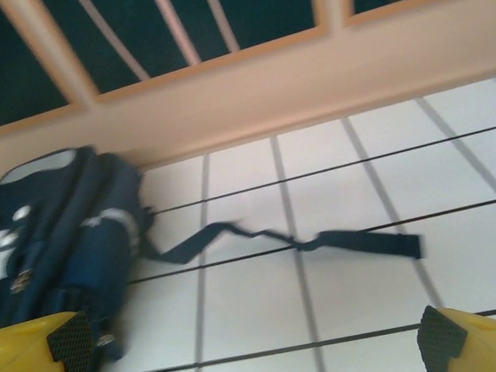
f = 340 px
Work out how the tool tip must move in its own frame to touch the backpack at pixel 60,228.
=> 0.172 meters left / 0.084 meters down / 0.196 meters forward
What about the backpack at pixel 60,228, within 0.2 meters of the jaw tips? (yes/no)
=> no
